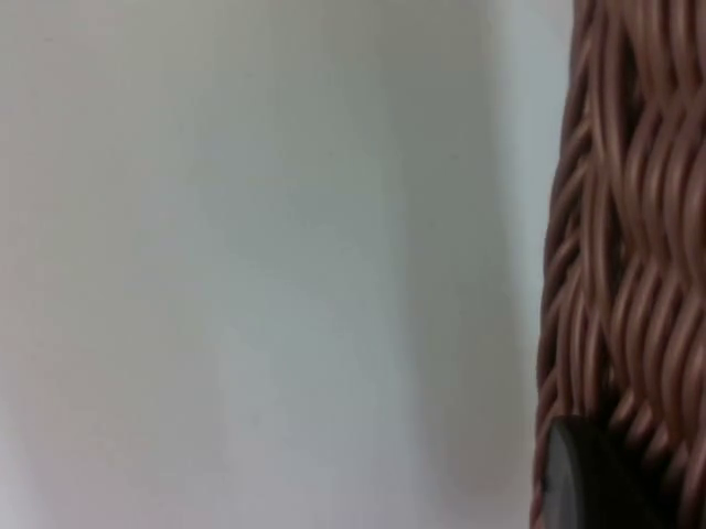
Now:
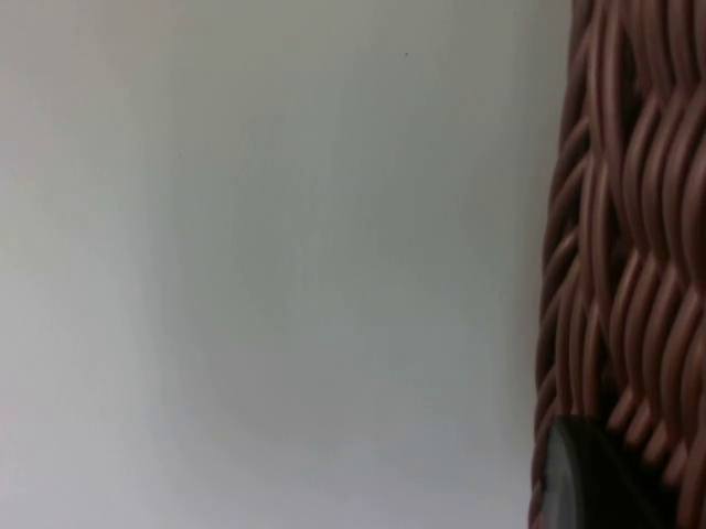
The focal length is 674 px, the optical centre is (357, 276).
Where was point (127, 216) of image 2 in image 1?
out of view
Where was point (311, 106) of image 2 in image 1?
out of view
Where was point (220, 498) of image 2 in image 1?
out of view
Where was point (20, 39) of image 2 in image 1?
out of view
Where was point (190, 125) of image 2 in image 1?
out of view
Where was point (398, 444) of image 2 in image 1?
out of view
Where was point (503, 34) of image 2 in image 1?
[130, 158]
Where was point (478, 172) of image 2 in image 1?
[170, 307]
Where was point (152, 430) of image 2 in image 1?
out of view
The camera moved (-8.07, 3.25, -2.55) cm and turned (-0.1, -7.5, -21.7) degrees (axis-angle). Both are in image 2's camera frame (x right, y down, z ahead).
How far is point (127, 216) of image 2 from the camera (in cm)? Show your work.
Match in image 1: out of view, so can't triangulate
Depth by eye ≈ 23.3 cm
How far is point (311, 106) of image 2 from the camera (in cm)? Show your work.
Match in image 1: out of view, so can't triangulate
Depth by eye ≈ 24.3 cm
